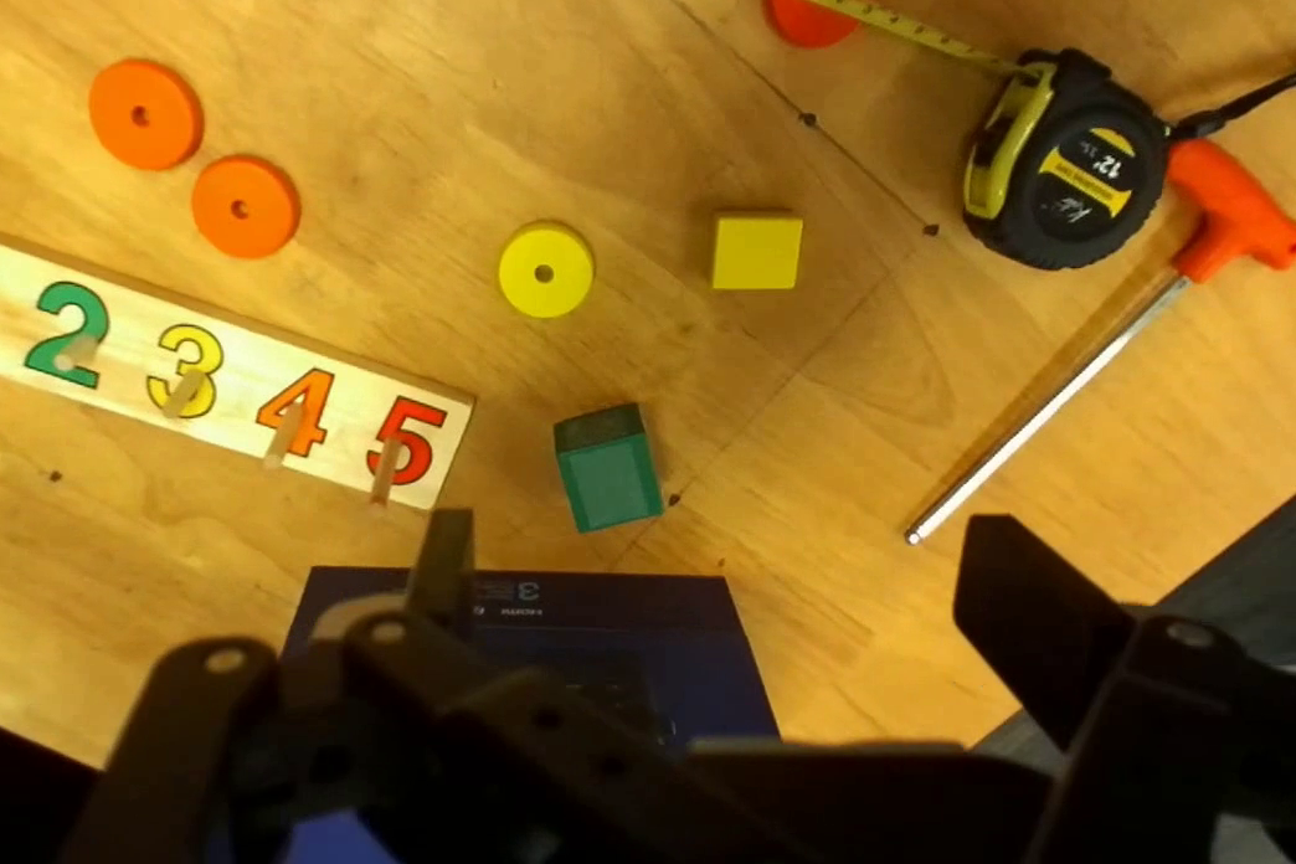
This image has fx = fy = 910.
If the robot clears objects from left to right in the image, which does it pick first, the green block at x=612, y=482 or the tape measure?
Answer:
the green block
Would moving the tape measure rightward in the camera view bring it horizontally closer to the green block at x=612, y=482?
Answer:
no
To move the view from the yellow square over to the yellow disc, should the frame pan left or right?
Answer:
left
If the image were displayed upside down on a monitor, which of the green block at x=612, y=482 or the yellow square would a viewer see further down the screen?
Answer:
the yellow square
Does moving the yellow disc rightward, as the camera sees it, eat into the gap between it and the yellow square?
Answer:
yes
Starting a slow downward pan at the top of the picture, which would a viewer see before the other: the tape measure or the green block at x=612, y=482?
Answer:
the tape measure
